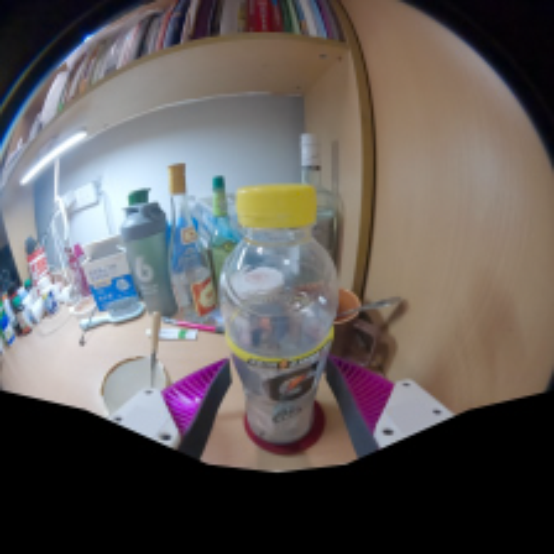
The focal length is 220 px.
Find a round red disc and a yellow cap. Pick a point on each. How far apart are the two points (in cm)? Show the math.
Round red disc: at (280, 443), depth ≈ 17.9 cm
Yellow cap: at (280, 211), depth ≈ 8.7 cm
Gap in the image plane ≈ 20.7 cm
Depth gap = 17.9 - 8.7 = 9.2 cm
Straight-line distance = √(gap in the image plane² + depth gap²) = √(20.7² + 9.2²) = 22.7 cm
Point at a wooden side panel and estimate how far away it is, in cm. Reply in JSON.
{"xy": [434, 199], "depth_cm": 15.4}
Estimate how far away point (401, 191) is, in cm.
20.0
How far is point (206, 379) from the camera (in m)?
0.110
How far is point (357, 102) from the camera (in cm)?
19.8
